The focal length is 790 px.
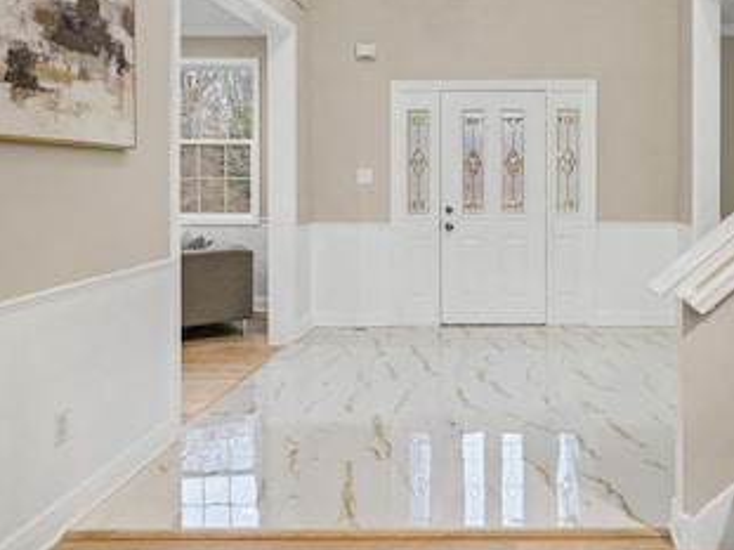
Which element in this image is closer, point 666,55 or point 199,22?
point 666,55

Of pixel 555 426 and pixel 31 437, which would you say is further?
pixel 555 426

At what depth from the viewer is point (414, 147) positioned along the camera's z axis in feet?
20.3

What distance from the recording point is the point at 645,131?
5.81 metres

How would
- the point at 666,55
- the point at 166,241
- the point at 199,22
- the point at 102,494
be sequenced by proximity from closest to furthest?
the point at 102,494, the point at 166,241, the point at 666,55, the point at 199,22

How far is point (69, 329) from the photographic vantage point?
2.88 meters

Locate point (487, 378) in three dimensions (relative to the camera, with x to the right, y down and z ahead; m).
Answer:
(0.72, 0.60, 4.66)

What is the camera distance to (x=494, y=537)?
258 cm

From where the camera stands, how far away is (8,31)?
7.97ft

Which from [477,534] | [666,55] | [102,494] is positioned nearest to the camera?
[477,534]

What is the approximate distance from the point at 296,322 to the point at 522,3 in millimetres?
2969

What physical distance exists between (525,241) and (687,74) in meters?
1.79

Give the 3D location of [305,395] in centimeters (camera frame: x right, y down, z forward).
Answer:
(-30, 63, 443)

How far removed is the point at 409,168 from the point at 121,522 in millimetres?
3843

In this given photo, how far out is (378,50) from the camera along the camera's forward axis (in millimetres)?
6050

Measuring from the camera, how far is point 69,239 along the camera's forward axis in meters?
2.87

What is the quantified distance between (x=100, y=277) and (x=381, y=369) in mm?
2250

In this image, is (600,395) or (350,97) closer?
(600,395)

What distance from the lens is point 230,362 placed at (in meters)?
5.31

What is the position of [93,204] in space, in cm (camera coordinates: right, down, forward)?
(-97, -27, 302)

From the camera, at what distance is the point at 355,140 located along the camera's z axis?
6.18 m

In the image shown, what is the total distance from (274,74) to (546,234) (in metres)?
2.39

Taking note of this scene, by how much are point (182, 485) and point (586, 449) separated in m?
1.63
